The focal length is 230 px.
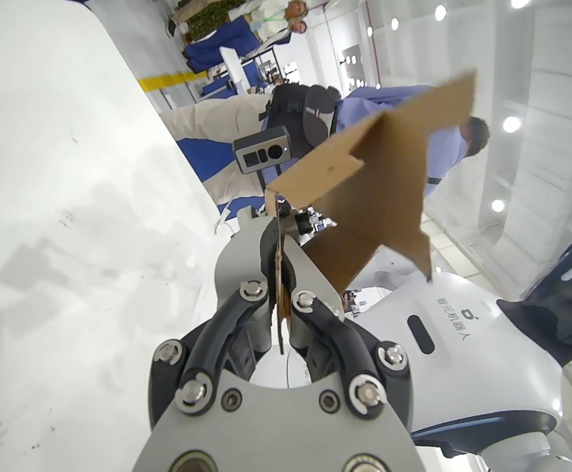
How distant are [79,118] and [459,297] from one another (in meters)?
0.706

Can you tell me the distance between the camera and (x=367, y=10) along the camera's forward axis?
5.799 metres

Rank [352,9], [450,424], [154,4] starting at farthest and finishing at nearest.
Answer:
[352,9]
[154,4]
[450,424]

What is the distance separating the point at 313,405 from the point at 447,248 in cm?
725.2

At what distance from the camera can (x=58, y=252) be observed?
26.8cm

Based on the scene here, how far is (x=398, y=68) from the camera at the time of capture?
19.257 ft

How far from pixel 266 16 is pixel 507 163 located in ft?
17.191

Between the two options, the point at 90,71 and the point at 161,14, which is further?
the point at 161,14

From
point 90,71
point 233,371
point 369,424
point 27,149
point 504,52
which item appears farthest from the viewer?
point 504,52

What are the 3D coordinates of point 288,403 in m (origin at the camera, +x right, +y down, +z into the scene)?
(0.001, 0.043, 0.057)

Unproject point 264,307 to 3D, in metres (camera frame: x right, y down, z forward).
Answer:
(-0.008, 0.027, 0.088)

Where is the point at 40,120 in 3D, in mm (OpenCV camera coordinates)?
(-343, -162, 289)

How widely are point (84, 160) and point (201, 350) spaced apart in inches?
16.94

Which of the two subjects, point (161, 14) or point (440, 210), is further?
point (440, 210)

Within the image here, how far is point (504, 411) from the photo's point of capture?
0.289 m

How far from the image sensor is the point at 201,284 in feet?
1.776

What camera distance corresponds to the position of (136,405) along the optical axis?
29.8cm

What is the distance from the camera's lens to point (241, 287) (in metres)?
0.090

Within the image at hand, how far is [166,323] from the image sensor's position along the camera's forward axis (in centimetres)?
40.2

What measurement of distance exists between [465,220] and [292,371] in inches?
272.68

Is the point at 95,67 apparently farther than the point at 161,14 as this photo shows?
No

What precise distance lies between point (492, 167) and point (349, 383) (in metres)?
6.470

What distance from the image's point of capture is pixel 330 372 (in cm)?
7.4
